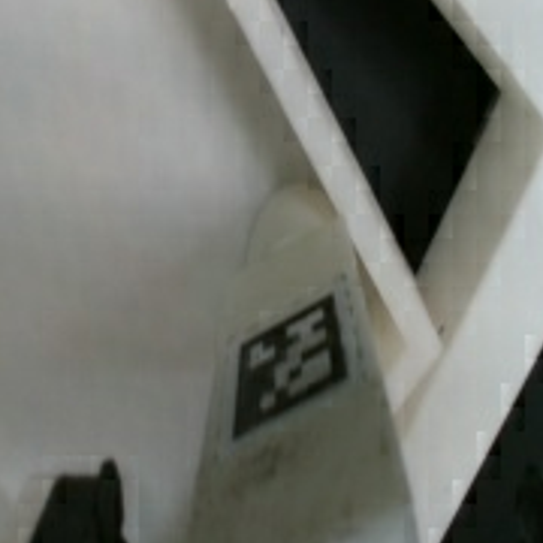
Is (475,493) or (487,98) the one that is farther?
(475,493)

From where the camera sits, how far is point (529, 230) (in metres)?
0.11

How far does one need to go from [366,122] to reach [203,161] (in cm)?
4.6

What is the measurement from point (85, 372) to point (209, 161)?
5.5 cm

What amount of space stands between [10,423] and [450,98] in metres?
0.14

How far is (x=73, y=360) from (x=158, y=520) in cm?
4.0

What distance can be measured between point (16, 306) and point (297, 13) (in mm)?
96

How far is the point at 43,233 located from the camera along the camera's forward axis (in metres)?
0.14

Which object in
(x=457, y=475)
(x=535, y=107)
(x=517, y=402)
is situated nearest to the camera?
(x=535, y=107)

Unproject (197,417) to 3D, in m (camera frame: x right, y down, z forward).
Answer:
(-0.023, 0.026, 0.150)

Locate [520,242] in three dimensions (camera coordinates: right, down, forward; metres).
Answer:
(0.060, -0.004, 0.113)

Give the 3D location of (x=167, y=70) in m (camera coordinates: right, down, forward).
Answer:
(-0.028, -0.031, 0.130)

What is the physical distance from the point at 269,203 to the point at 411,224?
0.04m

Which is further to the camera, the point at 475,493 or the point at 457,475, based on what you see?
the point at 475,493

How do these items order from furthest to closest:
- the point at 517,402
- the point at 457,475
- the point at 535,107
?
the point at 517,402 → the point at 457,475 → the point at 535,107

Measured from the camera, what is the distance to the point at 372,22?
12.7 centimetres

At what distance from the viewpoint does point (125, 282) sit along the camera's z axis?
0.14 m

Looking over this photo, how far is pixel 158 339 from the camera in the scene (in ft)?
0.48

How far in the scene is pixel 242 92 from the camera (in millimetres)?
129

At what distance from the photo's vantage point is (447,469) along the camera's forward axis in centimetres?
12.7

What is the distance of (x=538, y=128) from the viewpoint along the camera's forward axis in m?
0.11

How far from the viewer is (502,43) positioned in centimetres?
10.3

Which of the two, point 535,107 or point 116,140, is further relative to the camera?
point 116,140
